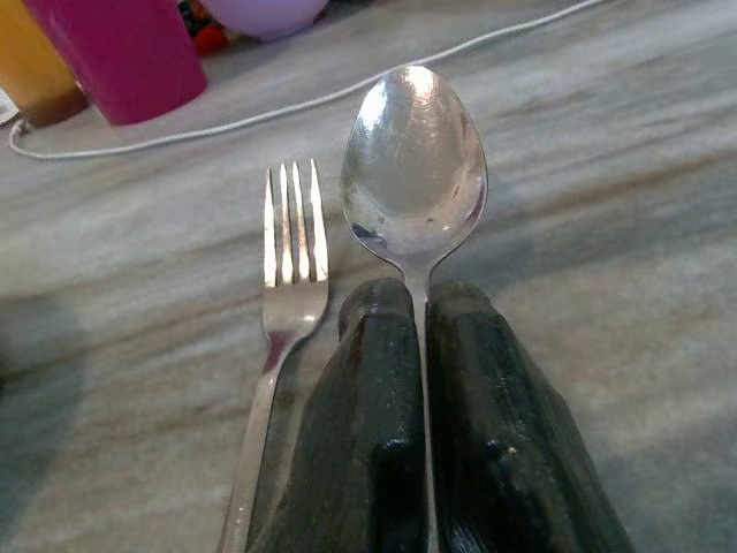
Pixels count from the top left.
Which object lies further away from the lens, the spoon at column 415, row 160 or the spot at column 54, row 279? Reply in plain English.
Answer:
I think the spot at column 54, row 279.
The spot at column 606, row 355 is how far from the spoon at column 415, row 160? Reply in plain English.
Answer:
About 6.8 cm apart.
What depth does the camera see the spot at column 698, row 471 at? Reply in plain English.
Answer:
I'd estimate 8.5 cm.
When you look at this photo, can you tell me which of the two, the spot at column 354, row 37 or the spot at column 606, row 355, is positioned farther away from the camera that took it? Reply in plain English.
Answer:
That would be the spot at column 354, row 37.
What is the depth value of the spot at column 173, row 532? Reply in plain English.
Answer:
I'd estimate 10.2 cm.
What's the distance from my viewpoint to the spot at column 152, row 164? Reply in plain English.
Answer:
Approximately 27.7 cm.
